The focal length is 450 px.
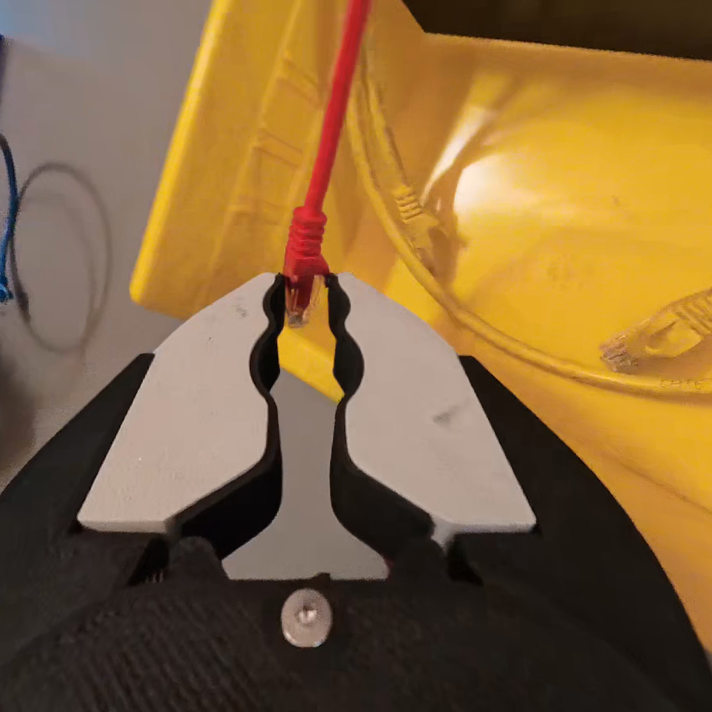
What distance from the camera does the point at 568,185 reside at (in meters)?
0.168

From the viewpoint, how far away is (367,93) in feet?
0.474

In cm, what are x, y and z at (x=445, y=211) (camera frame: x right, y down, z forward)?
(3.7, -6.3, 19.0)

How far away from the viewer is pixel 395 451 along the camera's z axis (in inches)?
3.05

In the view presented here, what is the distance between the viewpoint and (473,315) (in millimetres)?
181

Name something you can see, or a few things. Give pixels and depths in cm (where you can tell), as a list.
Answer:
- red cord [306,248]
- yellow bin [580,235]: 16.9 cm
- yellow cord [671,323]

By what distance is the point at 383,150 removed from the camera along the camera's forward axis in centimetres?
15.6

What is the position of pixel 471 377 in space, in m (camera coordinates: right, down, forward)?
(0.022, 0.003, 0.094)

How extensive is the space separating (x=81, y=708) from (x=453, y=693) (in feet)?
0.120

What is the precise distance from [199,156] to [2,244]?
36.3 centimetres

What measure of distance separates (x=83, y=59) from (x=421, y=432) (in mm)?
408

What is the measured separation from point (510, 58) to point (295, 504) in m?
0.228

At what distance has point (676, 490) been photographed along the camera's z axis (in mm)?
168

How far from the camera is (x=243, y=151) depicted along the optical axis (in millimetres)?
141

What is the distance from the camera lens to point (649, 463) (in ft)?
0.557
